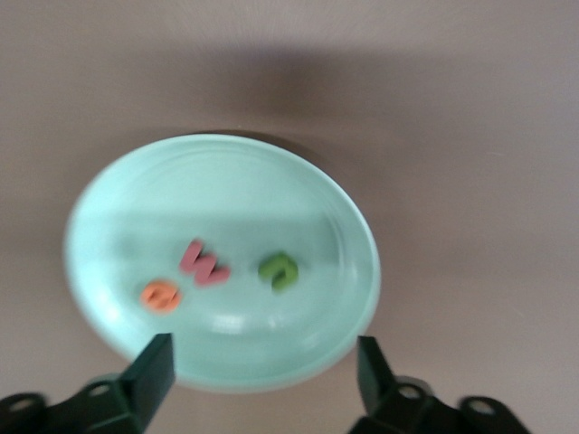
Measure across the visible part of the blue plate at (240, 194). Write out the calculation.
Physical span ≈ 19.5 cm
Edges: (81, 196), (366, 326)
Apparent span = sqrt((366 - 81)^2 + (326 - 196)^2) = 313 px
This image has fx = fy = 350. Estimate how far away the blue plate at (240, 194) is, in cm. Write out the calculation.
Distance from the camera = focal length * physical span / apparent span = 350 * 19.5 / 313 = 21.8 cm
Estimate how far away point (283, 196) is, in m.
0.218
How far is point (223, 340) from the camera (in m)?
0.272
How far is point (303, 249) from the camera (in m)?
0.236
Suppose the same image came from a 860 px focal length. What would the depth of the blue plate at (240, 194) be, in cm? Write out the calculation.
Distance from the camera = focal length * physical span / apparent span = 860 * 19.5 / 313 = 53.6 cm
